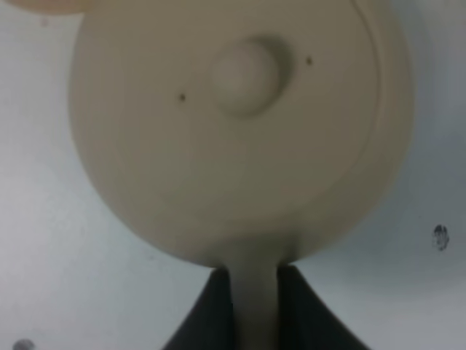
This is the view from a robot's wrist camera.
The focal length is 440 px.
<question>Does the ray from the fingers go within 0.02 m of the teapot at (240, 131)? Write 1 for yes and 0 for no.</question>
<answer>0</answer>
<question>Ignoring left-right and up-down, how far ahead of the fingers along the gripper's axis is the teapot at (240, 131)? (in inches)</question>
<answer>Approx. 1.6 in.</answer>
